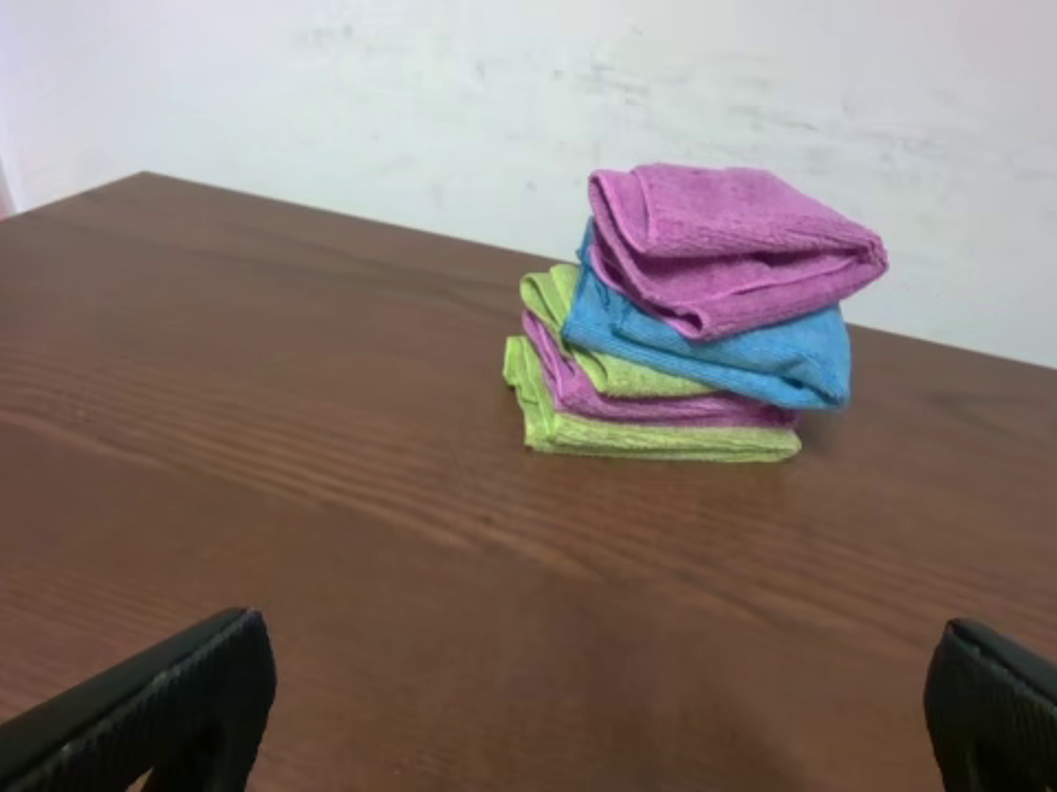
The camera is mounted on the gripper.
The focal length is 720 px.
Guess how far the bright blue cloth @ (778, 364) is from the lens. Round it.
The bright blue cloth @ (778, 364) sits about 37cm away.

Length of the purple cloth @ (729, 254)? Round it.
16cm end to end.

How far is the yellow-green cloth @ (562, 432) from me, looking through this camera? Round it.
About 39cm from the camera.

